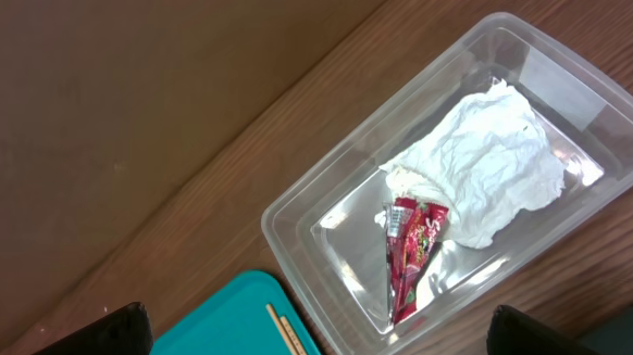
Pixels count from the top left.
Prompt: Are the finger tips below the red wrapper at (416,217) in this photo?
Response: Yes.

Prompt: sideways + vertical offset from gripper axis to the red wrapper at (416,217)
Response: Go 10.0 cm right and 10.3 cm down.

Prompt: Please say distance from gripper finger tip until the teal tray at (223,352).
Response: About 44.7 cm.

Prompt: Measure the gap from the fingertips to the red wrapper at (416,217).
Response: It measures 28.9 cm.

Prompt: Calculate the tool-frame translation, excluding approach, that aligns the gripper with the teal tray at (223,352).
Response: The gripper should go 13.1 cm left and 32.7 cm down.

